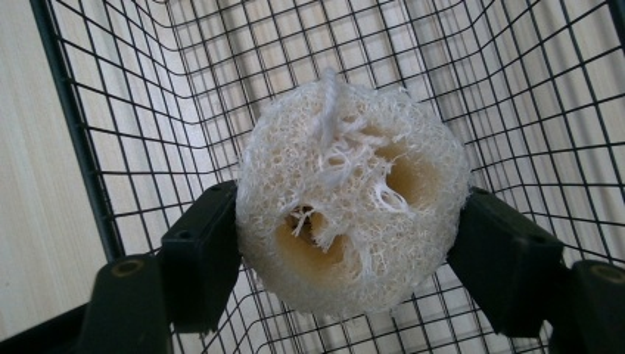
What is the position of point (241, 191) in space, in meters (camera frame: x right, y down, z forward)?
(-0.015, 0.003, 0.070)

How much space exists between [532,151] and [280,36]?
137 millimetres

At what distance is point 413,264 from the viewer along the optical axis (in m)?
0.072

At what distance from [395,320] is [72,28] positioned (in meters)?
0.229

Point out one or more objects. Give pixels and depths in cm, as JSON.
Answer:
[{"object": "loofah slice", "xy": [351, 199], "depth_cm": 6.9}]

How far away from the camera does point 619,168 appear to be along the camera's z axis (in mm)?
152

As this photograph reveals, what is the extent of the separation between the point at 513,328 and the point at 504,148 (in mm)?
112

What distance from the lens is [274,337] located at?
165 millimetres

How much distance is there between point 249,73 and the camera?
0.541ft

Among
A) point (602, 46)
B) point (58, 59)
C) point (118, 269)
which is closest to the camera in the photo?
point (118, 269)

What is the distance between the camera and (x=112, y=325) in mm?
48

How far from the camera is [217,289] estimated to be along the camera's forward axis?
0.237 ft

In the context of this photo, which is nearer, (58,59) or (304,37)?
(58,59)

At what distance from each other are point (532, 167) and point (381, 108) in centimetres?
12.6

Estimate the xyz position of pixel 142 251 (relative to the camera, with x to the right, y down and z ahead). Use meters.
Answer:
(-0.090, 0.040, 0.169)

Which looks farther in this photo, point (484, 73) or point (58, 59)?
point (484, 73)

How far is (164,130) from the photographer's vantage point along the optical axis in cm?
16.8

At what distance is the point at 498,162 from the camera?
0.510ft
